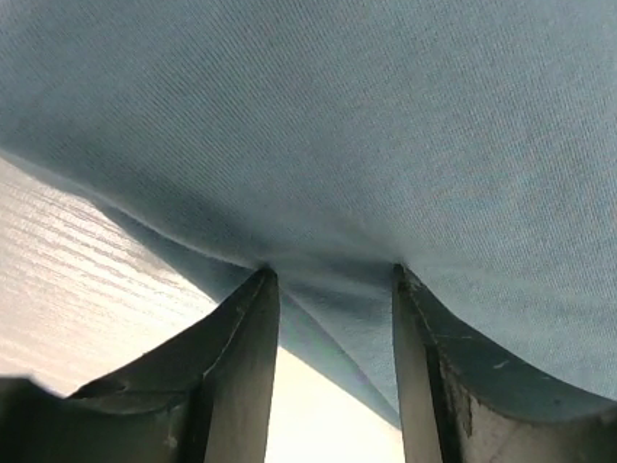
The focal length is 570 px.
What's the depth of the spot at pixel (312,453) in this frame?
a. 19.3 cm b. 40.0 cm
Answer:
a
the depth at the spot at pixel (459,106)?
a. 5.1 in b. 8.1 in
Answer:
a
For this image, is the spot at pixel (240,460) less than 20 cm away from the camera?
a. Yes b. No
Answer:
a
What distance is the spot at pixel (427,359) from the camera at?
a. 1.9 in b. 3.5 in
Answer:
b
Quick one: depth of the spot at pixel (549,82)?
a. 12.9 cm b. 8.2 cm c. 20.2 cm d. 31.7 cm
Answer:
a
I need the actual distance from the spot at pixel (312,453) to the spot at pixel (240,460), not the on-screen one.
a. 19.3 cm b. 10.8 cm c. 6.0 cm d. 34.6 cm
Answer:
b
